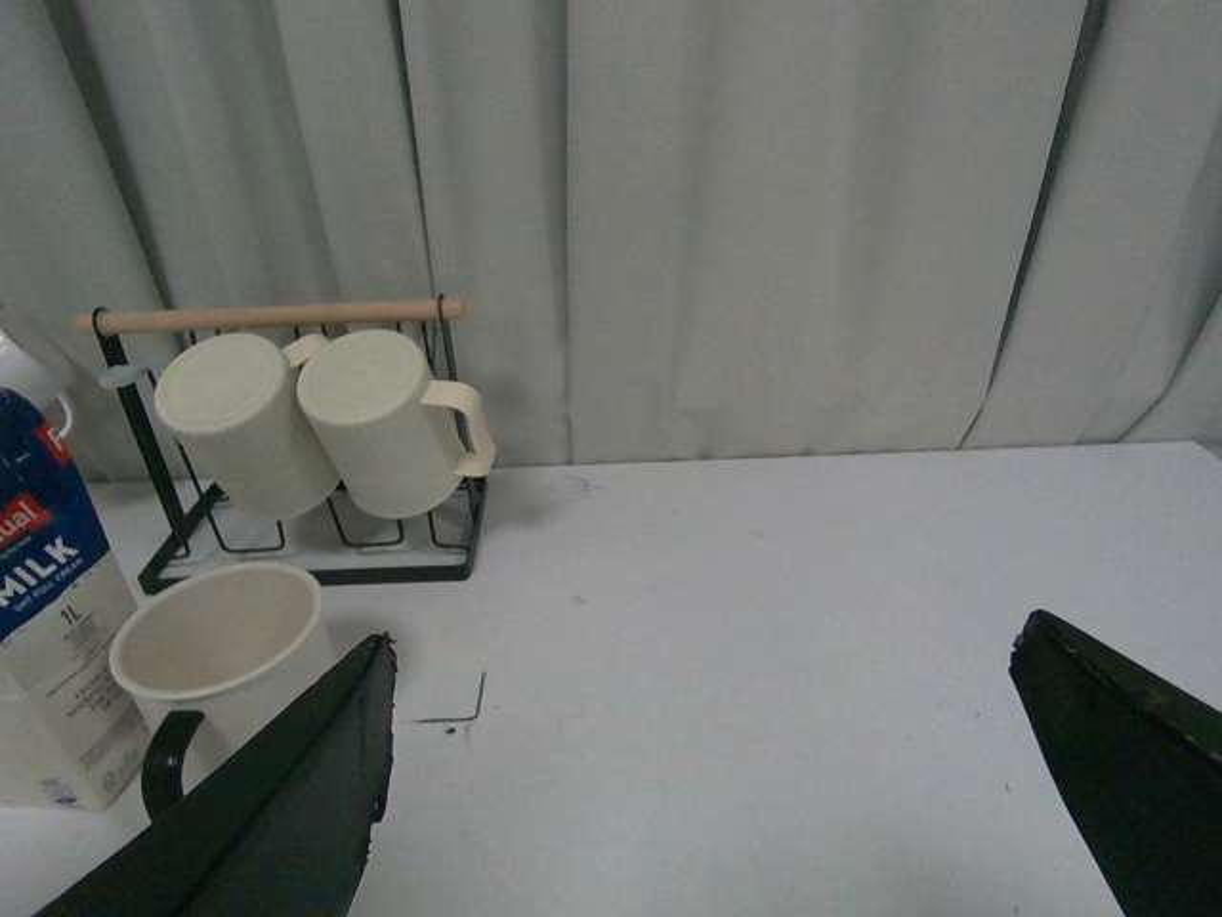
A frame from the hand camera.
Estimate the distance from the camera to the small white mug seen at (231, 644). Round it. Say it as you would aloud.
Answer:
forty-two centimetres
Jaw opening for the cup seen at (379, 411)? Round it. Say it as you would aloud.
Answer:
nine centimetres
If I'm looking through this camera, how far away is the cup seen at (379, 411)? Round it. Say it as you would aloud.
Answer:
forty-two centimetres
Estimate, in the real 3D scene, the distance from the cup seen at (379, 411) to the small white mug seen at (231, 644). Round it. Say it as you would aloud.
Answer:
fifteen centimetres
